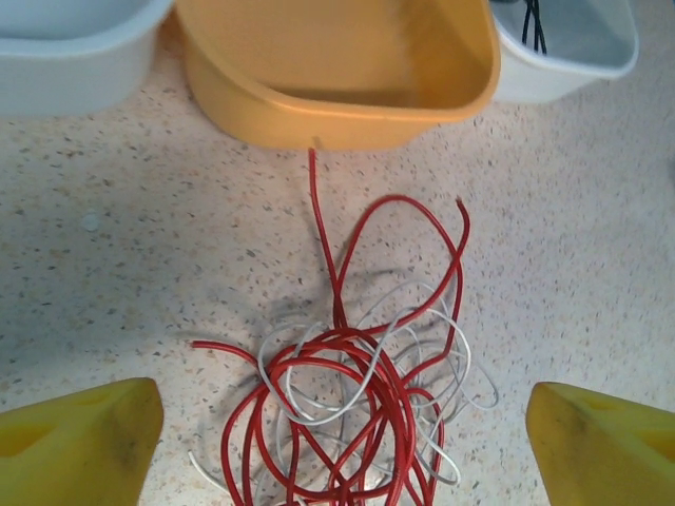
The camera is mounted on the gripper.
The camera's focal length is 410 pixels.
<question>Work out how far the point at 261,433 is from the camera's viewpoint. Use a full sentence.</question>
<answer>The distance between the lens and the point at 261,433 is 18.8 cm.</answer>
<question>Length of the straight line joining the point at 15,325 and the point at 261,433? Use a full sentence.</question>
<answer>The point at 15,325 and the point at 261,433 are 11.1 cm apart.</answer>
<question>State how much farther from the camera the point at 15,325 is than the point at 57,461. Use a full sentence.</question>
<answer>The range offset of the point at 15,325 beyond the point at 57,461 is 10.0 cm.</answer>
<question>Distance from camera: which is greater, the point at 161,132 or the point at 411,421? Use a full sentence.</question>
<answer>Looking at the point at 161,132 and the point at 411,421, the one further back is the point at 161,132.</answer>
<question>From the camera, how far is the point at 571,220? Use a full sentence.</question>
<answer>The z-distance from the camera to the point at 571,220 is 32.3 cm.</answer>
<question>Measure the point at 161,132 to the point at 57,461, straight line. Use a full sentence.</question>
<answer>Going straight from the point at 161,132 to the point at 57,461 covers 17.3 cm.</answer>
<question>How far off is the point at 276,215 from whoever took this picture? Use a full sentence.</question>
<answer>The point at 276,215 appears at a camera distance of 21.9 cm.</answer>
